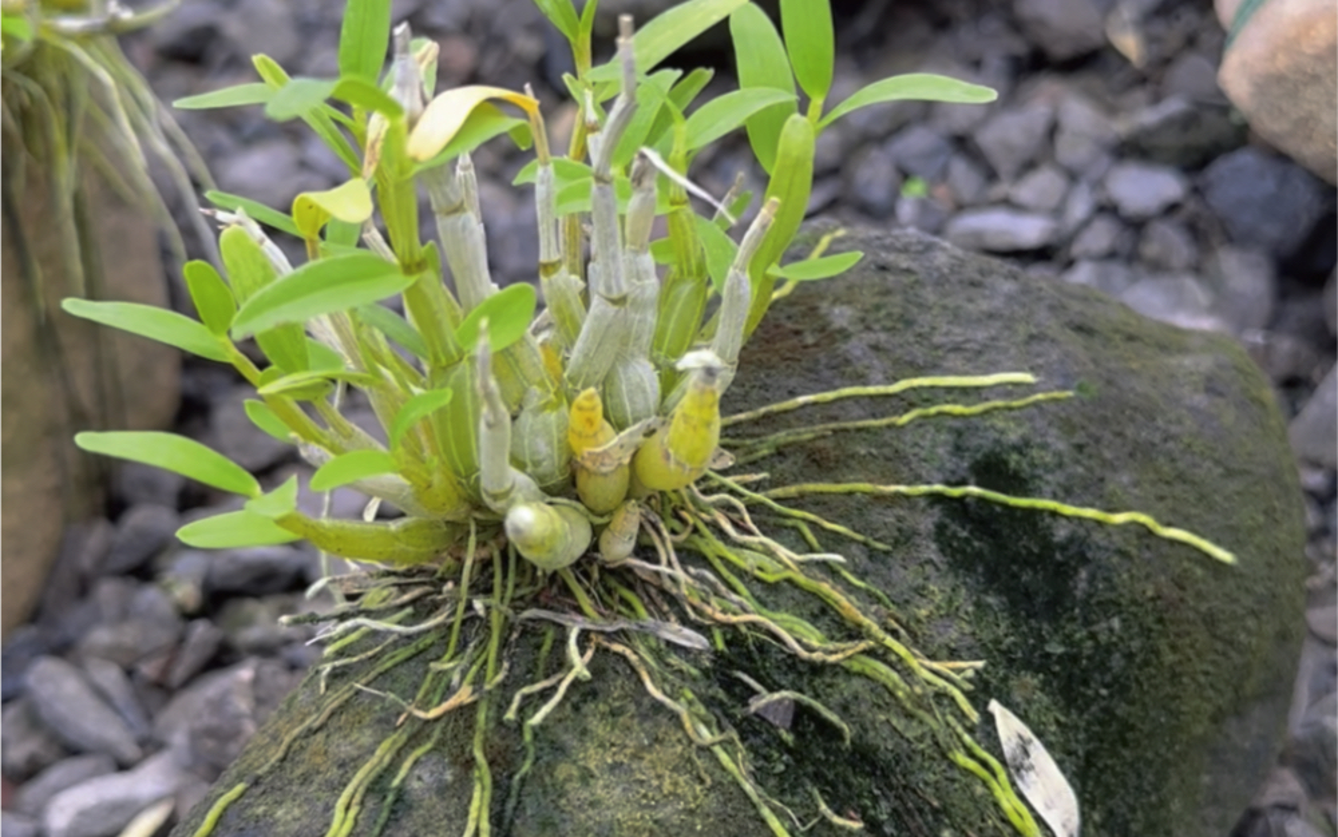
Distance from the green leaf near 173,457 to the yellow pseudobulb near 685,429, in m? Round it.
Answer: About 0.12m.
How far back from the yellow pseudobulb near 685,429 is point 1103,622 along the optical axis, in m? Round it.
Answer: About 0.09m.
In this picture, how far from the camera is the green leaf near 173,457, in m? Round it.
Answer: About 0.39m.
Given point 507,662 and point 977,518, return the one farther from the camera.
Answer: Point 977,518.
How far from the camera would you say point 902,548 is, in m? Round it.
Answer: About 0.49m.
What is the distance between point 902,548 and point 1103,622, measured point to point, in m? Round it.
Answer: About 0.06m.
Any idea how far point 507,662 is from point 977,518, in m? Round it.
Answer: About 0.15m.
